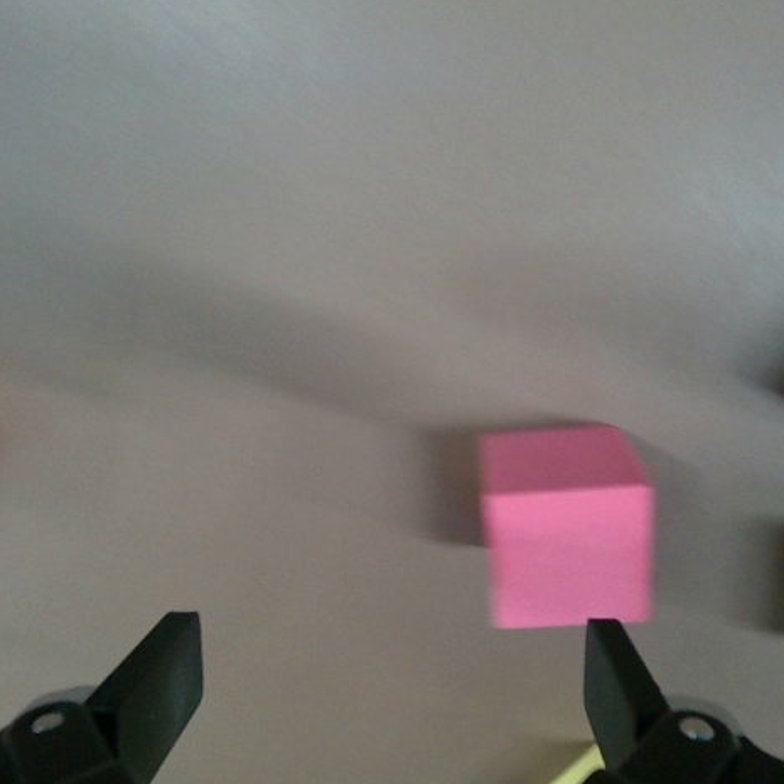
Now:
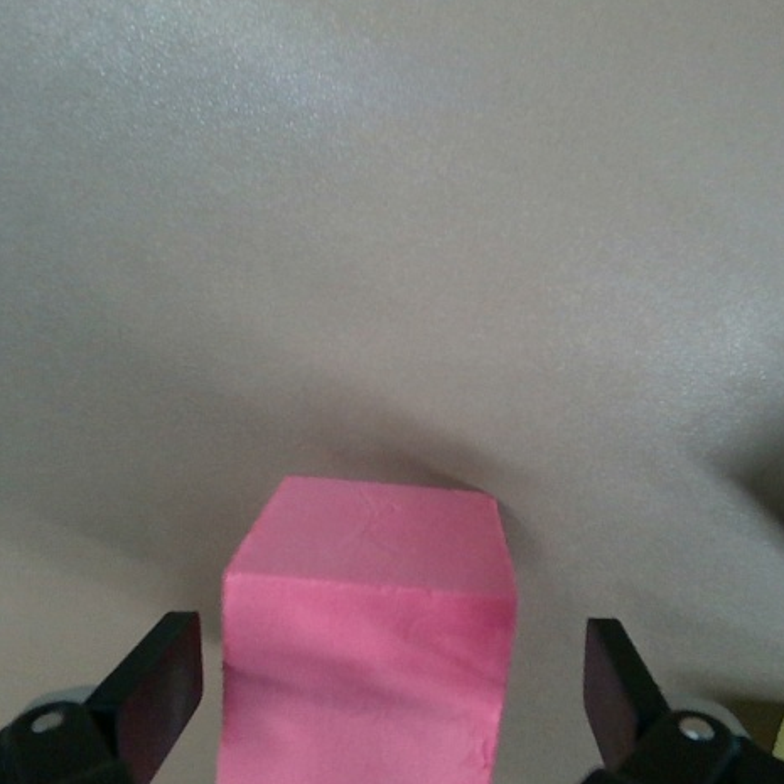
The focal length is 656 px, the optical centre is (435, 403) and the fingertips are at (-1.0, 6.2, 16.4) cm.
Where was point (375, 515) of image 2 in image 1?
[548, 450]
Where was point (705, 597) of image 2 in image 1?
[764, 467]
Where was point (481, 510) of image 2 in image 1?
[610, 436]
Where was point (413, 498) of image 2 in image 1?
[566, 436]
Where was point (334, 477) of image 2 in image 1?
[513, 431]
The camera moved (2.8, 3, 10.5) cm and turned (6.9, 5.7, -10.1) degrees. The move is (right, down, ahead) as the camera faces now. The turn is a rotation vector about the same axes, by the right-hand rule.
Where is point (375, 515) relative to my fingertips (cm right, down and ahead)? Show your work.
In image 1: (548, 450)
Lens distortion: small
Without the rotation = (548, 450) rotated by (-6.9, -5.7, 10.1) degrees = (466, 543)
Parallax in x = 466 - 375 = 91 px
Pixels from centre = 466 - 435 = 31 px
Depth = (focal length · move right - pixels from centre · move ahead) / parallax = (656 · 2.8 - 31 · 10.5) / 91 = (1836.8 - 325.5) / 91 = 1511.3 / 91 = 16.6 cm
Right of the camera = (x - centre x) · depth / focal length = (375 - 435) · 16.6 / 656 = -1.5 cm
Down from the camera = (y - centre y) · depth / focal length = (515 - 403) · 16.6 / 656 = 2.8 cm
From the fingertips = (right, down, depth) - fingertips = (-1.5, 2.8, 16.6) - (-1.0, 6.2, 16.4) = (-0.5, -3.4, 0.2) cm
Between the fingers? no
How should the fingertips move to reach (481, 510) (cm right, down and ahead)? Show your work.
In image 1: (610, 436)
Lens distortion: small
Without the rotation = (610, 436) rotated by (-6.9, -5.7, 10.1) degrees = (529, 539)
Parallax in x = 529 - 481 = 48 px
Pixels from centre = 529 - 435 = 94 px
Depth = (focal length · move right - pixels from centre · move ahead) / parallax = (656 · 2.8 - 94 · 10.5) / 48 = (1836.8 - 987) / 48 = 849.8 / 48 = 17.7 cm
Right of the camera = (x - centre x) · depth / focal length = (481 - 435) · 17.7 / 656 = 1.2 cm
Down from the camera = (y - centre y) · depth / focal length = (510 - 403) · 17.7 / 656 = 2.9 cm
From the fingertips = (right, down, depth) - fingertips = (1.2, 2.9, 17.7) - (-1.0, 6.2, 16.4) = (2.2, -3.3, 1.3) cm
Between the fingers? no
